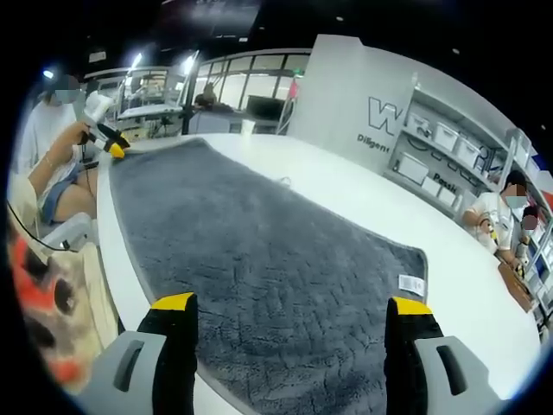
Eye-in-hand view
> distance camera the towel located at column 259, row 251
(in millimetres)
The estimated depth of the towel located at column 259, row 251 from the camera is 219 mm.
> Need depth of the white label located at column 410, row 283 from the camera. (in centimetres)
The camera sees the white label located at column 410, row 283 at a depth of 22.3 cm.
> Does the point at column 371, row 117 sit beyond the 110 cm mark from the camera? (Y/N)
Y.
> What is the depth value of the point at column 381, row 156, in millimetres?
The camera sees the point at column 381, row 156 at a depth of 2303 mm.
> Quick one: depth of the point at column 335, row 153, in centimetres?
From the viewpoint of this photo, the point at column 335, row 153 is 268.0 cm away.
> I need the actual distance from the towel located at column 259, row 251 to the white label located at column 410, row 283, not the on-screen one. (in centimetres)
Measured point to point, the towel located at column 259, row 251 and the white label located at column 410, row 283 are 23.5 cm apart.
